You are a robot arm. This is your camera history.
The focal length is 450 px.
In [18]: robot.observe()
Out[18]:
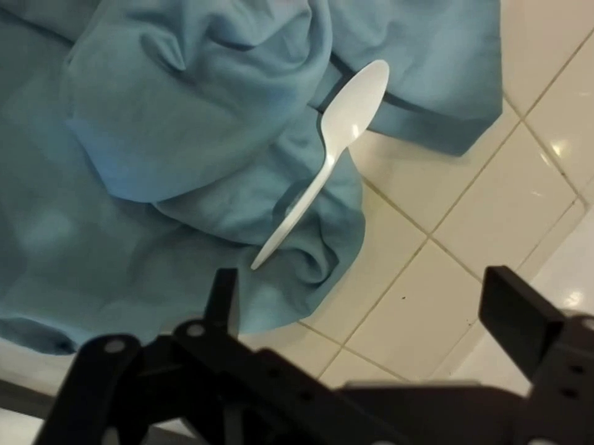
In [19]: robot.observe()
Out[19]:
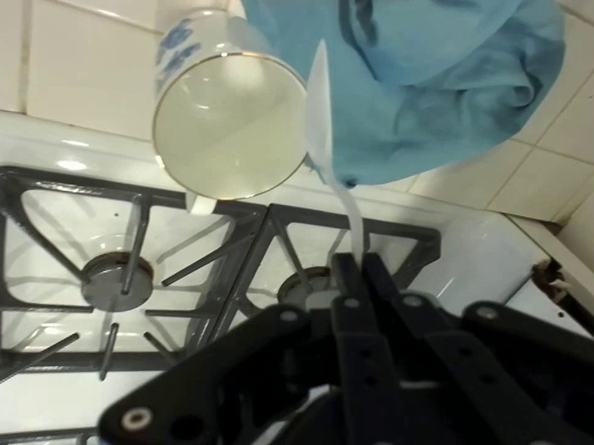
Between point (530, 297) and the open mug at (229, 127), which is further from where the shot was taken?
Point (530, 297).
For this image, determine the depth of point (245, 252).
0.455 m.
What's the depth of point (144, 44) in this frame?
0.296 m.
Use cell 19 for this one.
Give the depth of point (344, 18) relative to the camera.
0.306 m.
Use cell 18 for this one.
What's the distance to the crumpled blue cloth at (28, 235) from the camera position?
0.215 m.
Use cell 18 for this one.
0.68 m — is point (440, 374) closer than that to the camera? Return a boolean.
True
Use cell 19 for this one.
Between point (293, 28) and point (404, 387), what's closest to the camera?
Point (404, 387).
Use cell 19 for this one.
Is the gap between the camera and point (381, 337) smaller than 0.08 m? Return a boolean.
False
